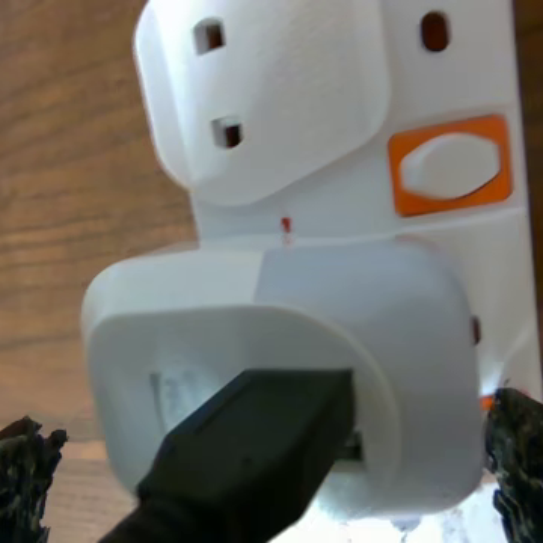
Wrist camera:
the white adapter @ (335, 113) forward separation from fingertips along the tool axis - 0.8 in
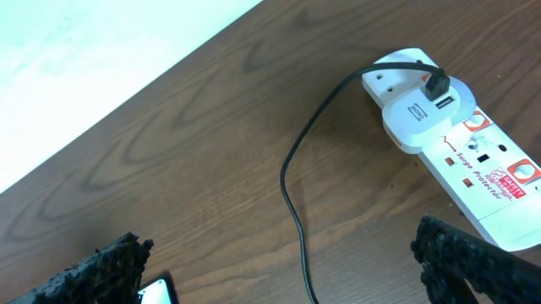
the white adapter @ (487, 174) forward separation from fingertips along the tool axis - 5.1 in
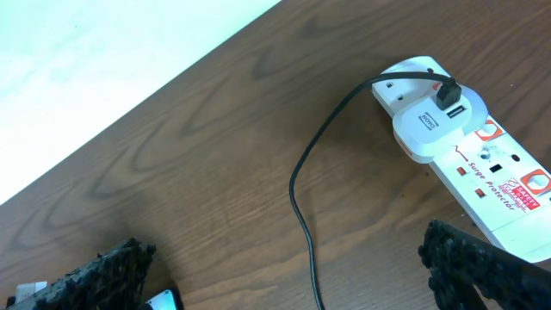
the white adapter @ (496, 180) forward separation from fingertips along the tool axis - 5.1 in
